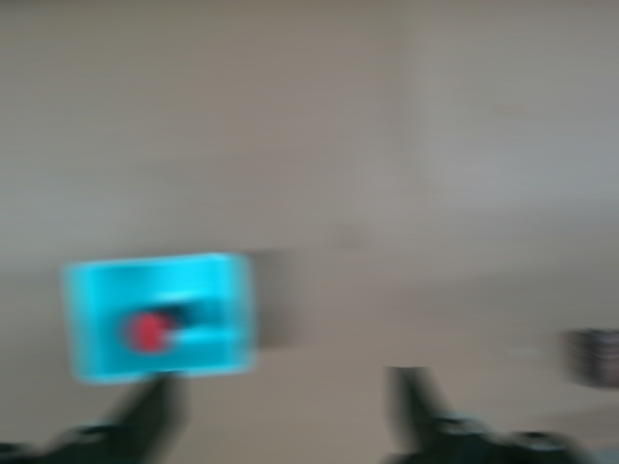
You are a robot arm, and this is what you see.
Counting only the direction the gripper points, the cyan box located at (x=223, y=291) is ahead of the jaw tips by 25 centimetres.
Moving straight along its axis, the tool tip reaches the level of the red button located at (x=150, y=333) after 16 centimetres.
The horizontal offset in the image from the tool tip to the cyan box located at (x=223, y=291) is 9 centimetres to the left.
